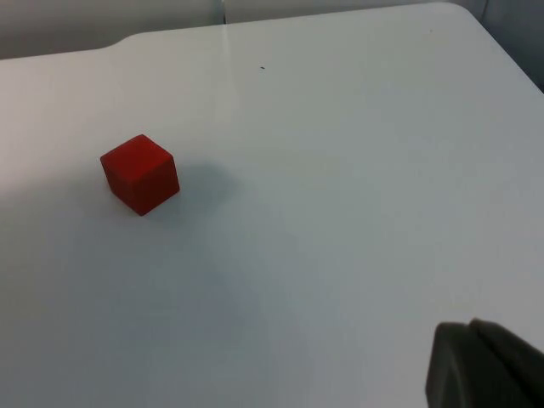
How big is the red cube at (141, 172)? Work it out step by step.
Real span ≈ 6.6 cm
Endpoints: (122, 144), (161, 202)
Span in the image = sqrt((161 - 122)^2 + (202 - 144)^2) = 70 px
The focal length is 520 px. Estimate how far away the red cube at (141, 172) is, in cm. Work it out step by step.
Depth = focal length * real span / span in the image = 520 * 6.6 / 70 = 49.0 cm
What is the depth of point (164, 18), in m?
0.753
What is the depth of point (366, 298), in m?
0.446
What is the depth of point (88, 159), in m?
0.562
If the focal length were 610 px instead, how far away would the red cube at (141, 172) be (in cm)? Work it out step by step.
Depth = focal length * real span / span in the image = 610 * 6.6 / 70 = 57.5 cm
